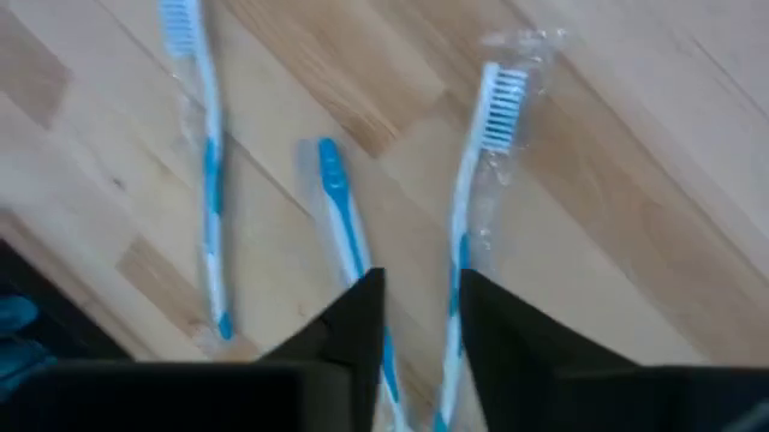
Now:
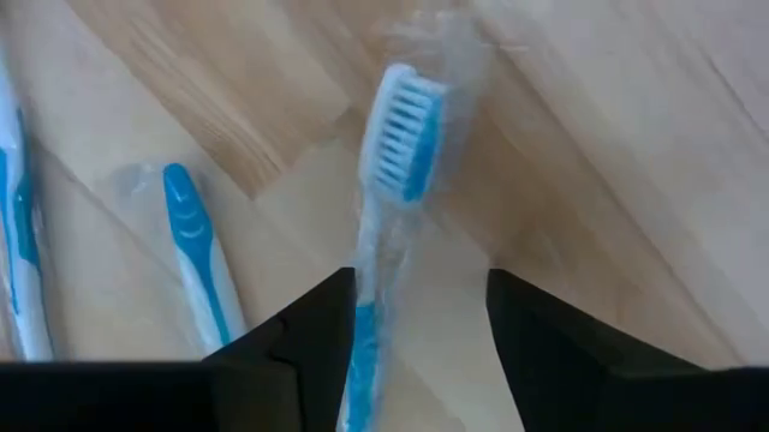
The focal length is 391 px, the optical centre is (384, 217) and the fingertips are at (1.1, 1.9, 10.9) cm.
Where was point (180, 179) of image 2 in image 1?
[330, 147]
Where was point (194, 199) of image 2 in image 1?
[338, 161]
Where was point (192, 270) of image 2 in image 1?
[336, 210]
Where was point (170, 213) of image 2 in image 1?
[322, 171]
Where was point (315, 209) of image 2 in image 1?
[420, 164]
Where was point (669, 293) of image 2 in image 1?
[683, 208]
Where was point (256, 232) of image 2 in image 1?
[378, 183]
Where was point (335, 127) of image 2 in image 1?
[436, 106]
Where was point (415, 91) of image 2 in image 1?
[510, 77]
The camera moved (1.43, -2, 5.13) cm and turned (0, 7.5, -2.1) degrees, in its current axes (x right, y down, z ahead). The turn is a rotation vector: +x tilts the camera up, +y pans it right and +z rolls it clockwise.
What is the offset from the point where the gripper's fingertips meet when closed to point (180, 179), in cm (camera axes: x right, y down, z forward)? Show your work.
Same point in image 1: (330, 147)
Lens distortion: small
With the camera's turn undone = (330, 147) rotated by (0, -7.5, 2.1) degrees = (279, 142)
Shift in x = 279 - 180 = 99 px
Pixels from centre = 279 - 384 = -105 px
Depth = (focal length · move right - pixels from centre · move ahead) / shift = (391 · 1.43 - (-105) · 5.13) / 99 = (559.13 - (-538.65)) / 99 = 1097.78 / 99 = 11.1 cm
Right of the camera = (x - centre x) · depth / focal length = (180 - 384) · 11.1 / 391 = -5.8 cm
Down from the camera = (y - centre y) · depth / focal length = (179 - 217) · 11.1 / 391 = -1.1 cm
From the fingertips = (right, down, depth) - fingertips = (-5.8, -1.1, 11.1) - (1.1, 1.9, 10.9) = (-6.9, -3.0, 0.2) cm
Would the fingertips close on that exact spot? no
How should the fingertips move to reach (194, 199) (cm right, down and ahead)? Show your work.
Same point in image 1: (338, 161)
Lens distortion: small
With the camera's turn undone = (338, 161) rotated by (0, -7.5, 2.1) degrees = (287, 157)
Shift in x = 287 - 194 = 93 px
Pixels from centre = 287 - 384 = -97 px
Depth = (focal length · move right - pixels from centre · move ahead) / shift = (391 · 1.43 - (-97) · 5.13) / 93 = (559.13 - (-497.61)) / 93 = 1056.74 / 93 = 11.4 cm
Right of the camera = (x - centre x) · depth / focal length = (194 - 384) · 11.4 / 391 = -5.5 cm
Down from the camera = (y - centre y) · depth / focal length = (199 - 217) · 11.4 / 391 = -0.5 cm
From the fingertips = (right, down, depth) - fingertips = (-5.5, -0.5, 11.4) - (1.1, 1.9, 10.9) = (-6.6, -2.4, 0.5) cm
Would the fingertips close on that exact spot? no
